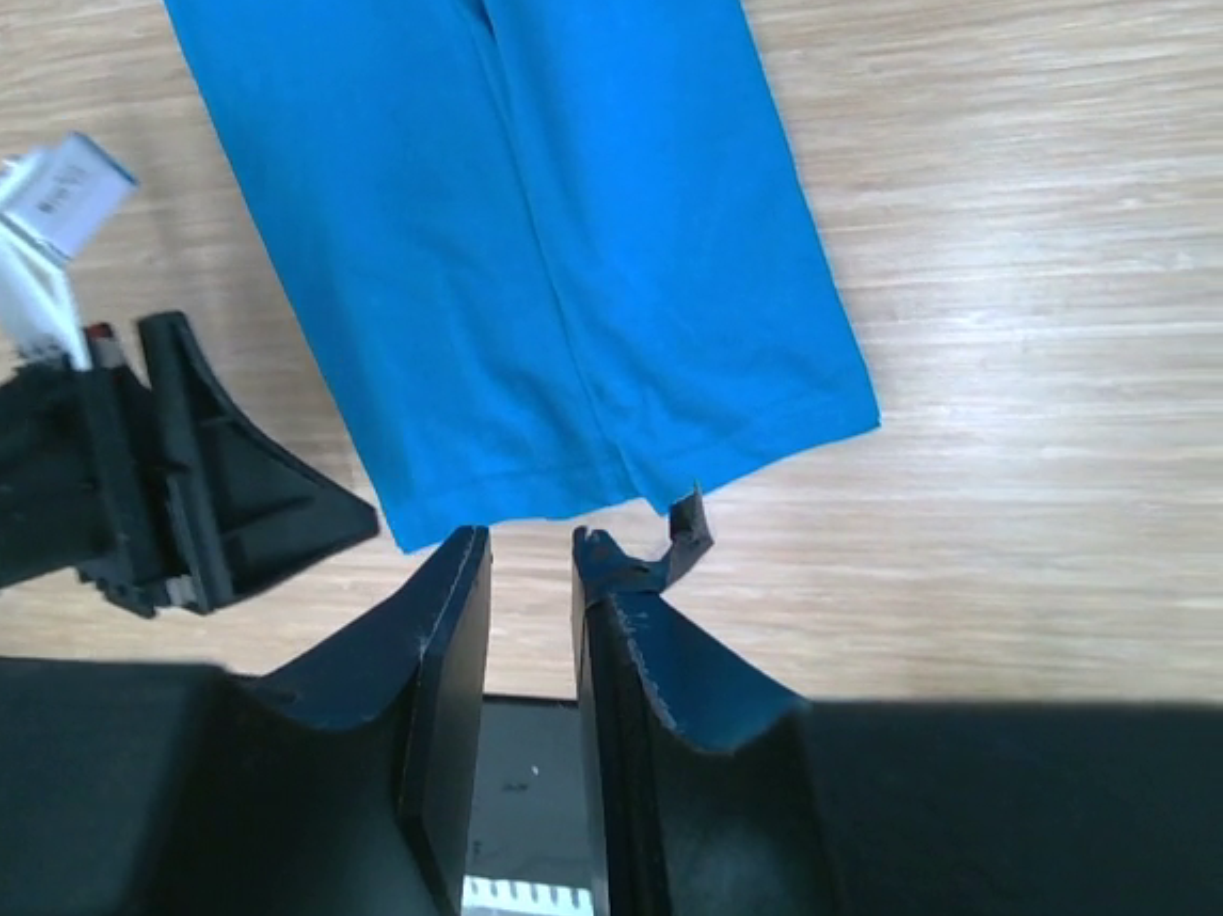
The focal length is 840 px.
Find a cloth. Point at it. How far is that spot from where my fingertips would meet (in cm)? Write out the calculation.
Where the fingertips would meet: at (527, 544), depth ≈ 14.9 cm
Cloth: at (509, 154), depth ≈ 32.5 cm
Ahead = object depth - fingertip depth = 32.5 - 14.9 = 17.6 cm
Right of the fingertips ≈ -1.1 cm
Down from the fingertips ≈ -13.0 cm
Straight-line distance = √(ahead² + right² + down²) = √(17.6² + (-1.1)² + (-13.0)²) = 21.9 cm
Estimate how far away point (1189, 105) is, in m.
0.269
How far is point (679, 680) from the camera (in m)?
0.081
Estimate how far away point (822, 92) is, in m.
0.294
